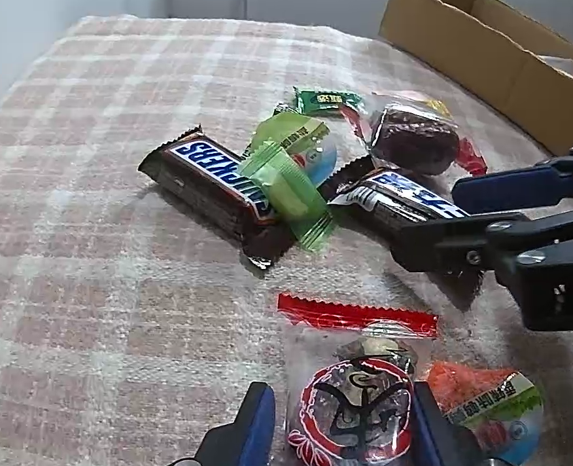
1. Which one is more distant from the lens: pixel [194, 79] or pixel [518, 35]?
pixel [518, 35]
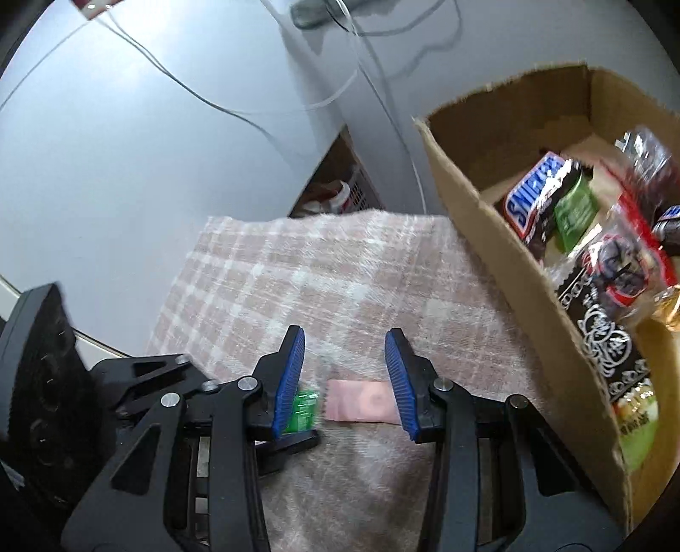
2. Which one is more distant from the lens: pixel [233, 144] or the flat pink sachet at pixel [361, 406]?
pixel [233, 144]
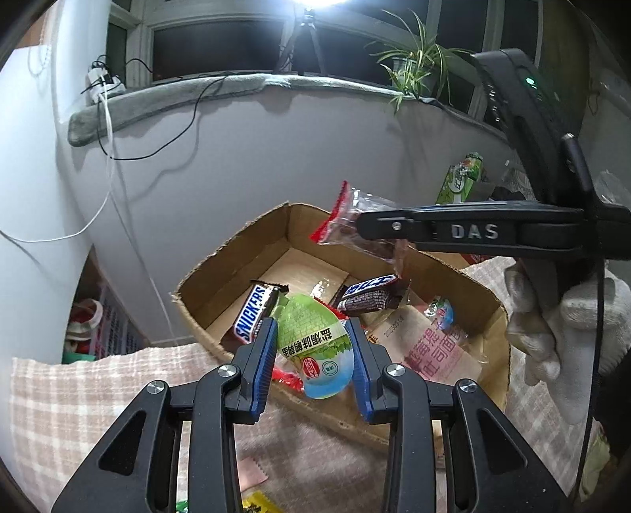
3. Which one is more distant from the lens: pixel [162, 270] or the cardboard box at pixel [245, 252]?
pixel [162, 270]
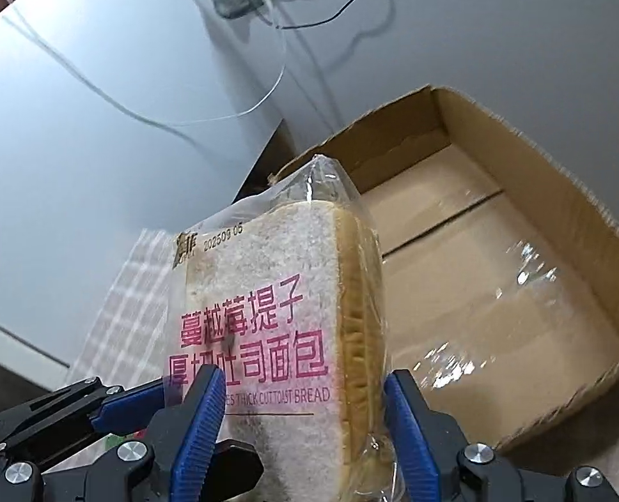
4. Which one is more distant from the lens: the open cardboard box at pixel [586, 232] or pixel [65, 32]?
pixel [65, 32]
